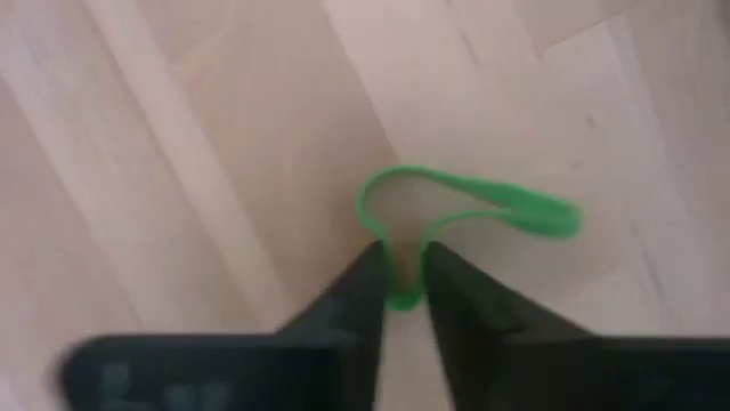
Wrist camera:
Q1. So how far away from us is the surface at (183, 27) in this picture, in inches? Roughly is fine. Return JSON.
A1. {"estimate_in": 4}

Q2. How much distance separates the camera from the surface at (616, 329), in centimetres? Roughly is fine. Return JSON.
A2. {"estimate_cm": 10}

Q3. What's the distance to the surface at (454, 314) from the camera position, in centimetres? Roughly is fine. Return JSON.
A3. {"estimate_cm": 8}

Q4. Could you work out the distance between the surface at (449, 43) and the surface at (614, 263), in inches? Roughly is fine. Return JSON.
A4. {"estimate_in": 3}

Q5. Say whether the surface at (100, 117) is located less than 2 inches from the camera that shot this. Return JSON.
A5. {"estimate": false}

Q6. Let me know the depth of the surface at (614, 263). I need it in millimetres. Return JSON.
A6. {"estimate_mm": 95}

